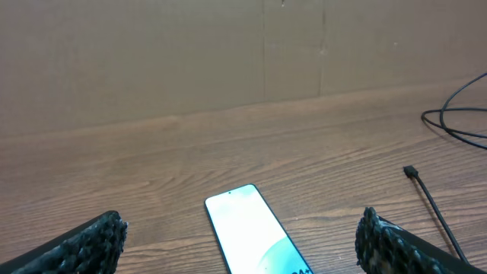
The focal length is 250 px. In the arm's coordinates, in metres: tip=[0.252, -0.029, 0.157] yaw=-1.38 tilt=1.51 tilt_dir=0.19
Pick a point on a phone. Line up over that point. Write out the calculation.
Phone: pixel (259, 250)
Going straight down, the gripper lands: below the picture
Error right in the picture ≈ 0.009 m
Error up in the picture ≈ 0.103 m
Picture right, in the arm's axes = (cos(yaw), sin(yaw)) = (cos(-1.38), sin(-1.38)) = (0.190, -0.982)
Picture up, in the arm's axes = (-sin(yaw), cos(yaw)) = (0.982, 0.190)
Move = error right × picture right + error up × picture up = 0.009 × (0.190, -0.982) + 0.103 × (0.982, 0.190) = (0.103, 0.011) m
Goal = tip + move = (0.252, -0.029) + (0.103, 0.011) = (0.355, -0.018) m
Length of the move = √(0.103² + 0.011²) = 0.104 m
Lined up before moving (within 0.02 m)? 0.104 ≥ 0.02, so no
